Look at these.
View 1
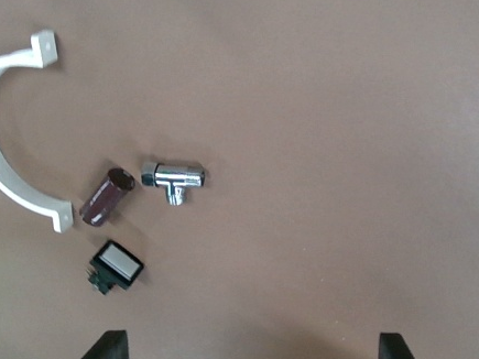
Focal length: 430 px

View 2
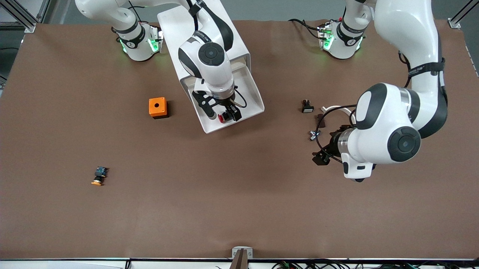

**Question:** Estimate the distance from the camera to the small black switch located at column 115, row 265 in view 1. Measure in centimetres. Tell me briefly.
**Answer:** About 46.7 cm.

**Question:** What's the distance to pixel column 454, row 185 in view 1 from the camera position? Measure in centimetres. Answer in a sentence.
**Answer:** The camera is 37.4 cm from pixel column 454, row 185 in view 1.

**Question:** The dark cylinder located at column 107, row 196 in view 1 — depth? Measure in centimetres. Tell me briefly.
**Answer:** About 43.1 cm.

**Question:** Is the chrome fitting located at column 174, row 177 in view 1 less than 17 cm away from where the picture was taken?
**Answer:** no

